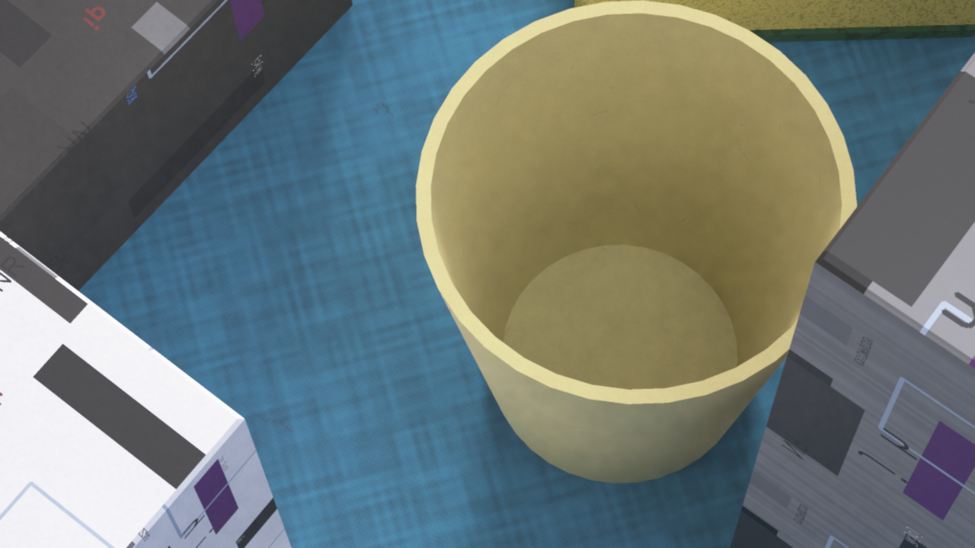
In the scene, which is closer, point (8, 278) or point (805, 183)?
point (8, 278)

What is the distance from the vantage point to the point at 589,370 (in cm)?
56.6

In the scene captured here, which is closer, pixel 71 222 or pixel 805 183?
pixel 805 183

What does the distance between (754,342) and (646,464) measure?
0.131 ft

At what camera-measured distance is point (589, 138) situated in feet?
1.754

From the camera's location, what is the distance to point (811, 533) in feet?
1.498

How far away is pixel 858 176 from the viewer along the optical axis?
588mm

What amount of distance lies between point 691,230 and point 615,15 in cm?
8.3

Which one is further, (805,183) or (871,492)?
(805,183)

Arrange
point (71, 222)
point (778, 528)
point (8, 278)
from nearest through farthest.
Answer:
point (8, 278)
point (778, 528)
point (71, 222)

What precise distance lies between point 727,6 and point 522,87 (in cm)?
9.6

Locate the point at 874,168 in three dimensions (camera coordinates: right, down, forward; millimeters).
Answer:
(96, -26, 588)

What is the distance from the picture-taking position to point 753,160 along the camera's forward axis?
1.706 ft

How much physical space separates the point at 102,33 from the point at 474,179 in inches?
3.71

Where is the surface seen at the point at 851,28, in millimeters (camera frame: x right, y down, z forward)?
(92, -62, 596)

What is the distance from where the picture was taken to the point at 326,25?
0.601 m

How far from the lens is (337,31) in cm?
60.5

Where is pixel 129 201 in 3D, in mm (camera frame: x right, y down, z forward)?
(-87, -18, 570)

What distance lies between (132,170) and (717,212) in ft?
0.455

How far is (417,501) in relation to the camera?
0.559m

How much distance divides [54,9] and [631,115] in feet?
0.439

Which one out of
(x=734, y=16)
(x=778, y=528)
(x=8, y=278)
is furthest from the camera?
(x=734, y=16)

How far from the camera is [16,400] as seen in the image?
40.2 cm
